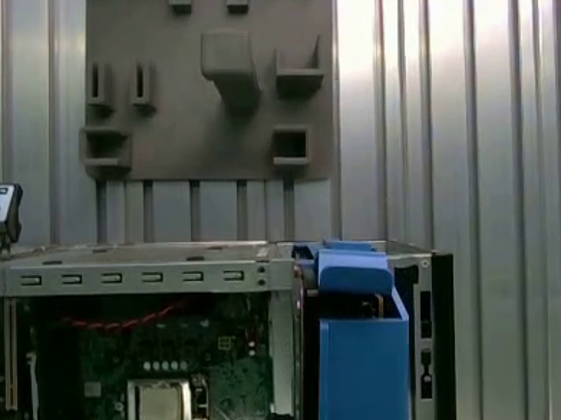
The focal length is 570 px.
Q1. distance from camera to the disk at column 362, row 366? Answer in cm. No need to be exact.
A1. 12cm.

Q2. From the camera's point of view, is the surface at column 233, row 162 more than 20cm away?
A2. Yes.

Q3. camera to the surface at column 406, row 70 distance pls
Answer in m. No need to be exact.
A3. 0.48m.

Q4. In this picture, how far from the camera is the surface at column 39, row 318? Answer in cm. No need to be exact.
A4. 41cm.

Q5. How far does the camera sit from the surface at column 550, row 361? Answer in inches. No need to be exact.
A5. 19in.

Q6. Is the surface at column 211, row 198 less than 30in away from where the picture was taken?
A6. Yes.

